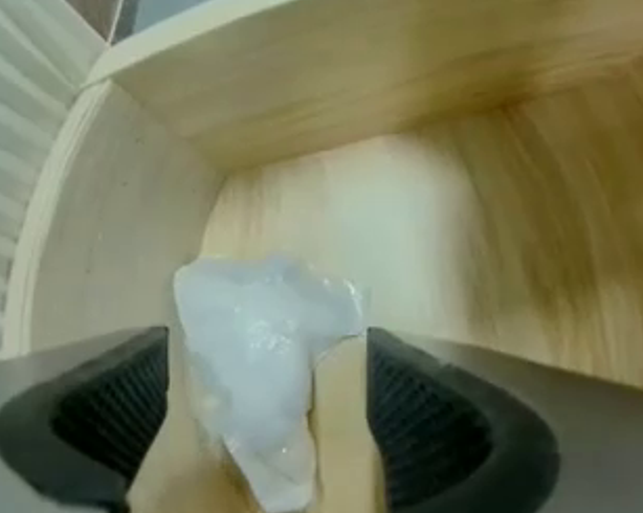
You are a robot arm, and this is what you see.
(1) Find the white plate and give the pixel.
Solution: Can't see any white plate
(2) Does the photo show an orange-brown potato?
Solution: No
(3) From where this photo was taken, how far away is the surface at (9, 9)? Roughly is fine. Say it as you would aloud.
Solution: Five centimetres
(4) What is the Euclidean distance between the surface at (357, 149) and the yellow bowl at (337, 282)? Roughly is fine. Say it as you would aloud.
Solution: Not in view
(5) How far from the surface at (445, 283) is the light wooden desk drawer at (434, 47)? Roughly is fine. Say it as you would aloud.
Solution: Ten centimetres
